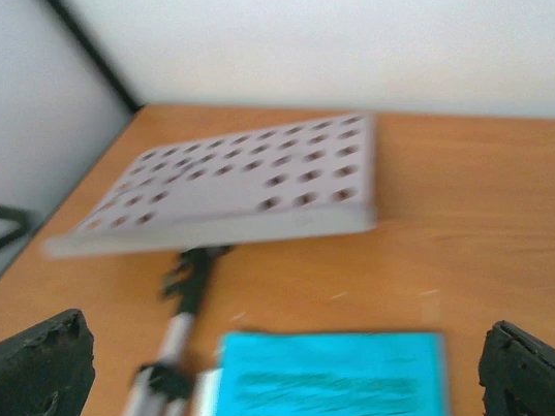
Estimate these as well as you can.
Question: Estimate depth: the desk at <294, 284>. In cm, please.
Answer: 45.3 centimeters

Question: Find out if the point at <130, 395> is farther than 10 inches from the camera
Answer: yep

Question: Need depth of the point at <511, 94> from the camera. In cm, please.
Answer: 48.3 centimeters

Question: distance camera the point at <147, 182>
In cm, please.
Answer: 58.2 centimeters

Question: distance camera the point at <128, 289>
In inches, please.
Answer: 20.8 inches

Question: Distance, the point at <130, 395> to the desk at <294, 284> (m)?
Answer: 0.210 meters

